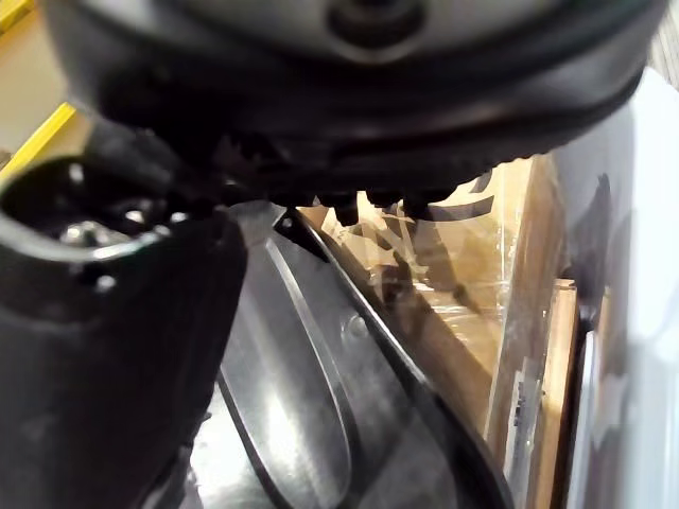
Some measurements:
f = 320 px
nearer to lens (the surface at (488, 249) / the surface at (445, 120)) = surface at (445, 120)
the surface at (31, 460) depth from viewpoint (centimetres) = 4
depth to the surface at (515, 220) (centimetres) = 14
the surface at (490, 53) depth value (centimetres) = 4
